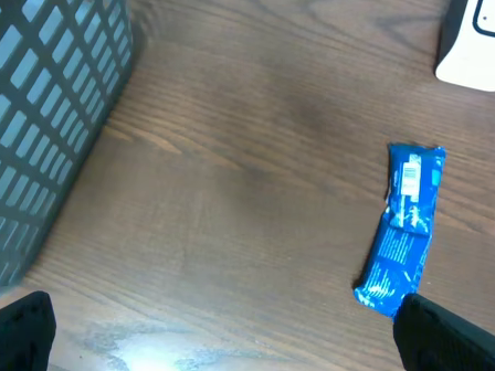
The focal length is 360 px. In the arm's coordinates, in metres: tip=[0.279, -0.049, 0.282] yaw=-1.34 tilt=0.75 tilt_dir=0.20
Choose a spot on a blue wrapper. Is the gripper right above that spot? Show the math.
Blue wrapper: at (404, 231)
Where the gripper would land: (210, 297)
Offset right in the image ≈ 0.202 m
Offset up in the image ≈ 0.070 m
Image right, in the arm's axes = (cos(yaw), sin(yaw)) = (cos(-1.34), sin(-1.34)) = (0.229, -0.973)
Image up, in the arm's axes = (-sin(yaw), cos(yaw)) = (0.973, 0.229)
Move = offset right × image right + offset up × image up = 0.202 × (0.229, -0.973) + 0.070 × (0.973, 0.229) = (0.114, -0.181) m
Target = tip + move = (0.279, -0.049) + (0.114, -0.181) = (0.393, -0.230) m
Length of the move = √(0.114² + (-0.181)²) = 0.214 m
Lined up (within 0.02 m)? 0.214 ≥ 0.02, so no
